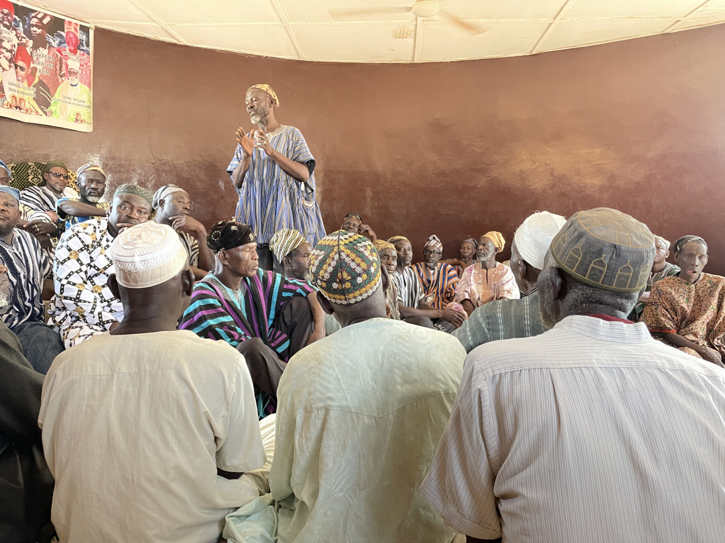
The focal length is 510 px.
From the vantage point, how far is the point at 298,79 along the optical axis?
746cm

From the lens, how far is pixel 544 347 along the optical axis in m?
1.08

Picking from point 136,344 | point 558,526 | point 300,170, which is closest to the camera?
point 558,526

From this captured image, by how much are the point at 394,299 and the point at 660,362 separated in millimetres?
3737

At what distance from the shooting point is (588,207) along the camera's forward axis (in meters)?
7.19

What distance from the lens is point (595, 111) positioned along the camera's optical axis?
716 centimetres

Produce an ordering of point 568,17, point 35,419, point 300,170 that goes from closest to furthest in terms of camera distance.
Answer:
point 35,419, point 300,170, point 568,17

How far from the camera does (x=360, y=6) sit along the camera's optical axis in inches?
235

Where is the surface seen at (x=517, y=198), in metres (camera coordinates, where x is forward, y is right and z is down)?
(7.66, 2.33, -1.10)

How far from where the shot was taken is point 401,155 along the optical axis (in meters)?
7.76

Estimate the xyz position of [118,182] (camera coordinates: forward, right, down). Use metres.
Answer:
(6.63, -3.17, -1.16)

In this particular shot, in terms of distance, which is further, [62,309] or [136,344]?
[62,309]

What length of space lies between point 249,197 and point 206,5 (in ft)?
8.26

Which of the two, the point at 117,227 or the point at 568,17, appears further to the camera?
the point at 568,17

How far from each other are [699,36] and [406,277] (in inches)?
196

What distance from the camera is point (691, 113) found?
672 cm

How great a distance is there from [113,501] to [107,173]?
6004 millimetres

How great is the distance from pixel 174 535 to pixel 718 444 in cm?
142

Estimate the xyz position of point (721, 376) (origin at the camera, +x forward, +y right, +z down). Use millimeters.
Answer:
(1026, 721, 211)

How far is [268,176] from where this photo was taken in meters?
5.16

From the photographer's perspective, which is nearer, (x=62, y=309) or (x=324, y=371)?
(x=324, y=371)

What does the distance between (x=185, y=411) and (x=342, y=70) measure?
6.99 meters

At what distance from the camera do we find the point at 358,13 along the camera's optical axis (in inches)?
241
